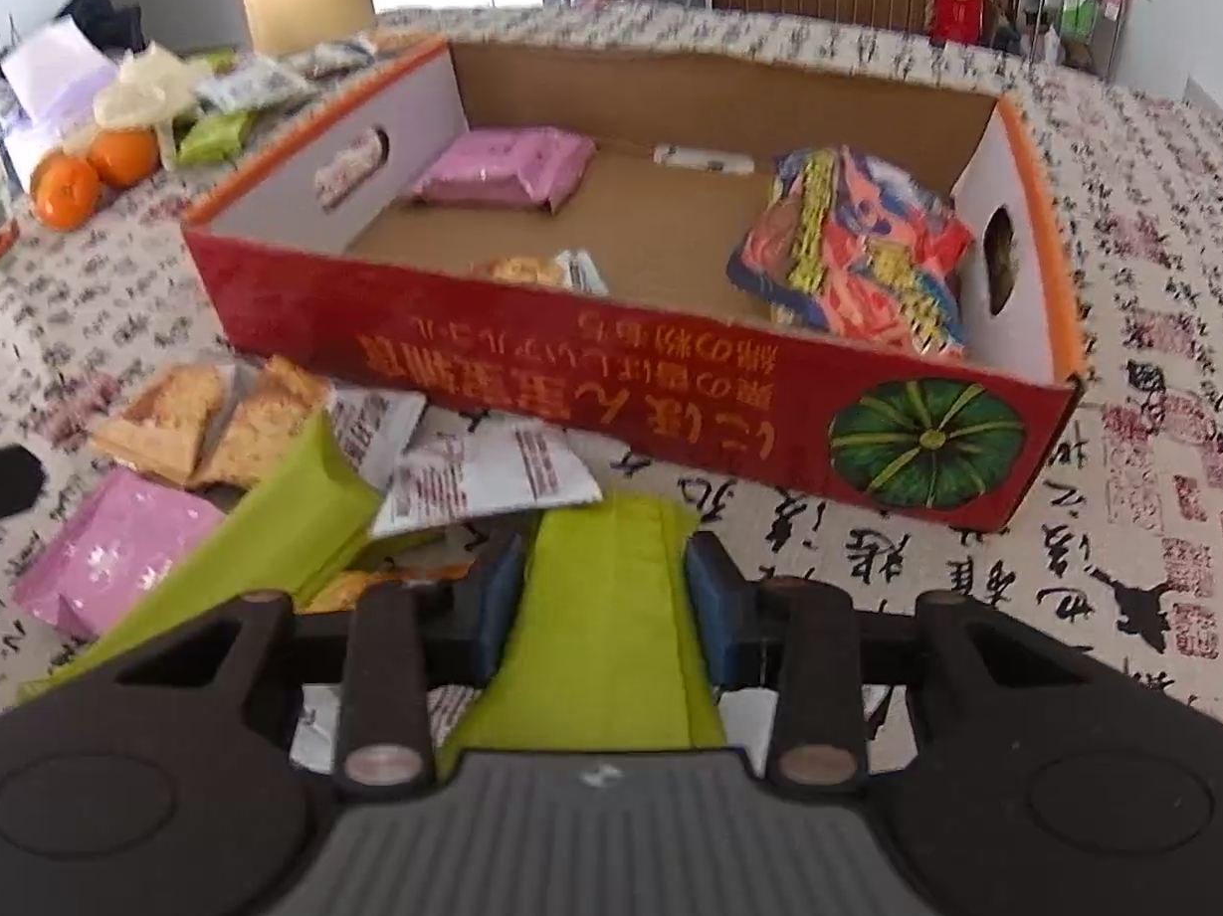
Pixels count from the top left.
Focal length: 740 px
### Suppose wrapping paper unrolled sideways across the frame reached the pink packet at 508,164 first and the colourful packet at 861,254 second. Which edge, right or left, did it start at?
left

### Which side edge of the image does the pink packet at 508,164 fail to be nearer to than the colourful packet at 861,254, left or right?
right

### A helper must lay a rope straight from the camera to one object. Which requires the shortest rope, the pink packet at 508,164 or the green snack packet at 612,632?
the green snack packet

